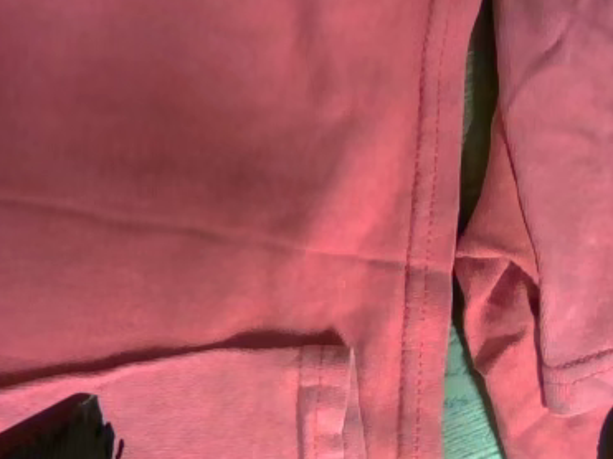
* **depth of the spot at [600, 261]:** 6.4 inches
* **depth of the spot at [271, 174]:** 6.6 inches
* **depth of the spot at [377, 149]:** 6.5 inches
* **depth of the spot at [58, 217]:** 6.6 inches
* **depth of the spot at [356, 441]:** 6.7 inches
